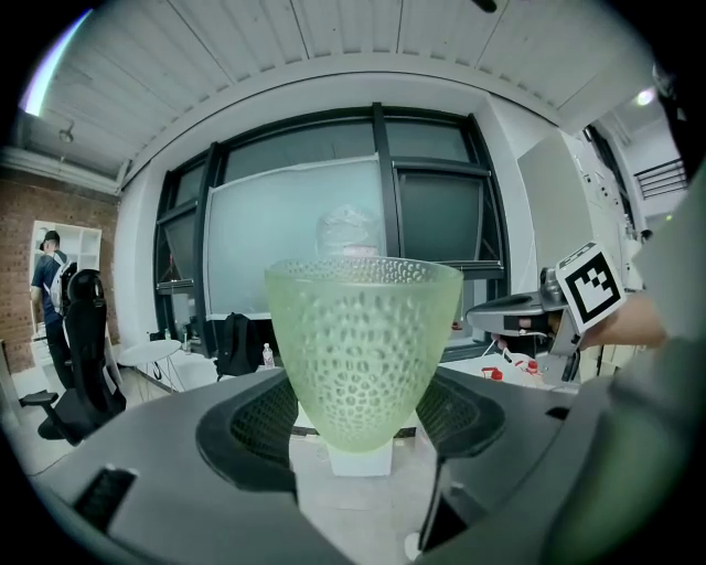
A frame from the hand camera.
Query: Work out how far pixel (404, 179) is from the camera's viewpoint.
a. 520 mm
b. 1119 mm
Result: b.
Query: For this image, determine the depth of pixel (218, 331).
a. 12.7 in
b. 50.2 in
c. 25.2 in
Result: b.
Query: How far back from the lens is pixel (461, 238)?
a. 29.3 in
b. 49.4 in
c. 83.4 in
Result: b.
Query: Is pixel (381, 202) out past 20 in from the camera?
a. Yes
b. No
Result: a.
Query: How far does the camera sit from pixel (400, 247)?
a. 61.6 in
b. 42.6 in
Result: b.
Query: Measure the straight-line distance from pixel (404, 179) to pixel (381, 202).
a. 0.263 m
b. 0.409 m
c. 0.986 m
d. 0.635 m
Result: a.
